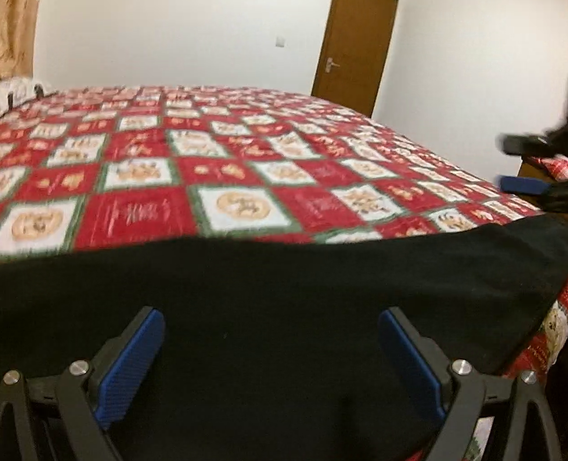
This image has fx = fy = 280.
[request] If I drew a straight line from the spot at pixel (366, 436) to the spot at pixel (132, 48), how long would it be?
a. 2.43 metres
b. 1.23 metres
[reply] a
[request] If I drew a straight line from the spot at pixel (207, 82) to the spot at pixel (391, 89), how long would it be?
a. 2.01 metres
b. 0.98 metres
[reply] a
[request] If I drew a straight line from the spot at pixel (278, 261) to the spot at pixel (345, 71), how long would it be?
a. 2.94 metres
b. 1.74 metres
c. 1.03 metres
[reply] a
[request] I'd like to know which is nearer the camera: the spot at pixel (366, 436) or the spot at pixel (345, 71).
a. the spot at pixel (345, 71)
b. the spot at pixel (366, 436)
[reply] b
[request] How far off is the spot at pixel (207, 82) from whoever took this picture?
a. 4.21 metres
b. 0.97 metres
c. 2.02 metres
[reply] c
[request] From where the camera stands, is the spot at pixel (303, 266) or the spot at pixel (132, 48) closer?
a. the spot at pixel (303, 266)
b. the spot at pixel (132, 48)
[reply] a
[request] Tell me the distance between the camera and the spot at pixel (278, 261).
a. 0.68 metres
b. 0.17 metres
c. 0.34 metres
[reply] b
